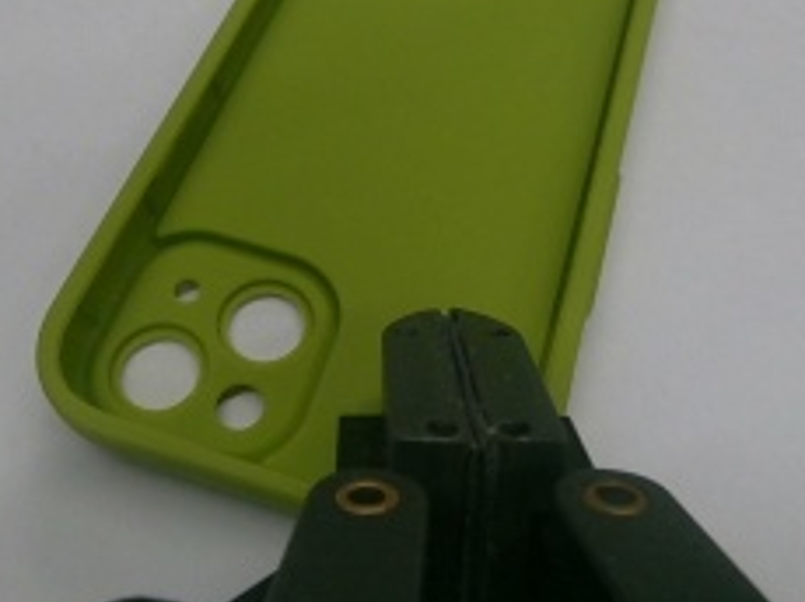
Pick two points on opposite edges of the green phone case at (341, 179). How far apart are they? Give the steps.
Physical size ≈ 8.0 cm
Edge pixels: (154, 140), (603, 235)
Size in pixels = √((603 − 154)² + (235 − 140)²) = 459 px
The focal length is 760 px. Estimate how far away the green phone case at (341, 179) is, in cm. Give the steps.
Depth = focal length × physical size / size in pixels = 760 × 8.0 / 459 = 13.2 cm
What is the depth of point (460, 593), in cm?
7.6
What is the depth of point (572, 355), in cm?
12.0
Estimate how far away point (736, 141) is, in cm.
14.4
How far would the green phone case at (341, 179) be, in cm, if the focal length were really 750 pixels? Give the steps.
Depth = focal length × physical size / size in pixels = 750 × 8.0 / 459 = 13.1 cm
